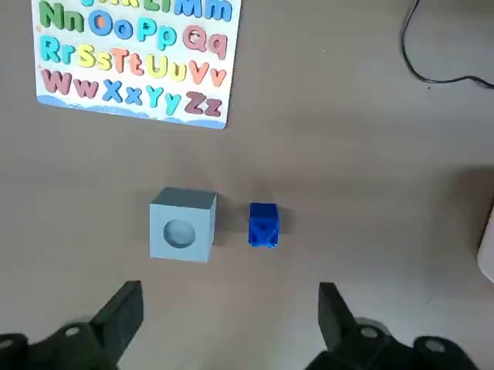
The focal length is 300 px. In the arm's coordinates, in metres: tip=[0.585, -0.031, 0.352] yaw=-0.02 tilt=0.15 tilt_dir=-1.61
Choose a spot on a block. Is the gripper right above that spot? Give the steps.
Block: at (182, 213)
Where the gripper would land: (247, 160)
Error right in the image ≈ -0.096 m
Error up in the image ≈ -0.065 m
Image right, in the arm's axes = (cos(yaw), sin(yaw)) = (cos(-0.02), sin(-0.02)) = (1.000, -0.020)
Image up, in the arm's axes = (-sin(yaw), cos(yaw)) = (0.020, 1.000)
Move = error right × image right + error up × image up = -0.096 × (1.000, -0.020) + (-0.065) × (0.020, 1.000) = (-0.097, -0.063) m
Goal = tip + move = (0.585, -0.031) + (-0.097, -0.063) = (0.488, -0.094) m
Distance to move = √((-0.097)² + (-0.063)²) = 0.116 m
Lined up (within 0.02 m)? 0.116 ≥ 0.02, so no
